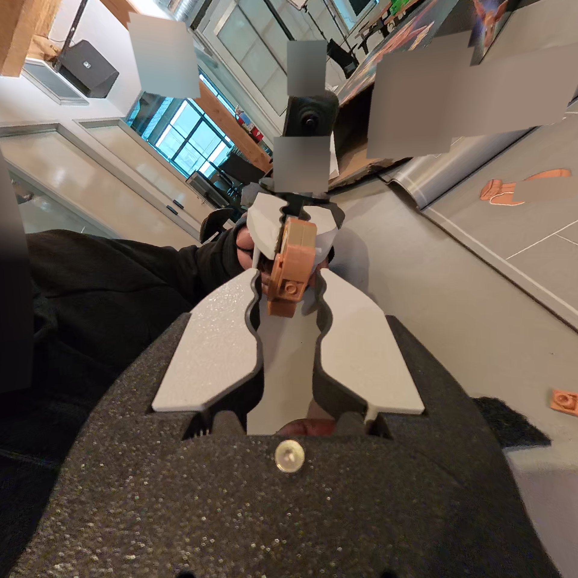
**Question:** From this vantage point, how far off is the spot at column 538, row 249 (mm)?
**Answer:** 136 mm

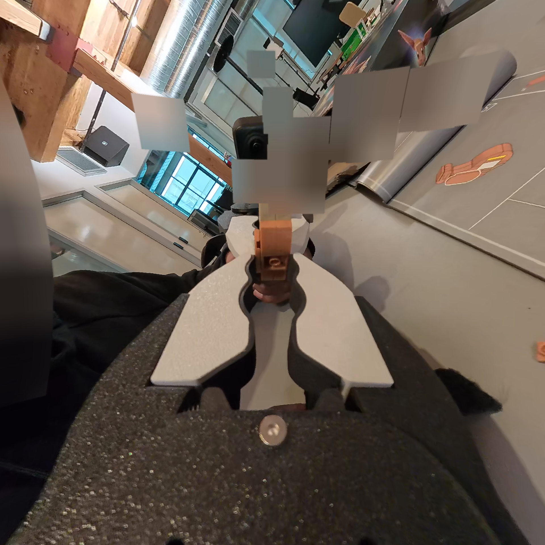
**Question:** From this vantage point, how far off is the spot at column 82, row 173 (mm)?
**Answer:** 3144 mm

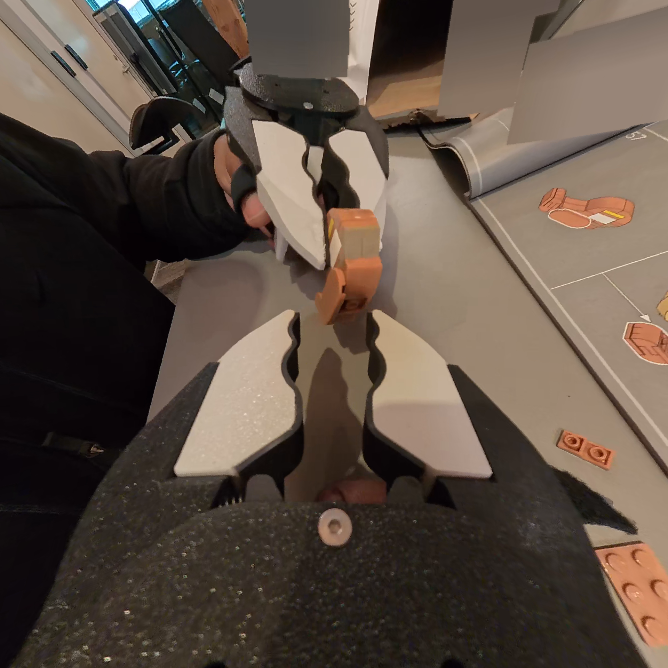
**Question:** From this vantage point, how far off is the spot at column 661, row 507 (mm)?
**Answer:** 103 mm

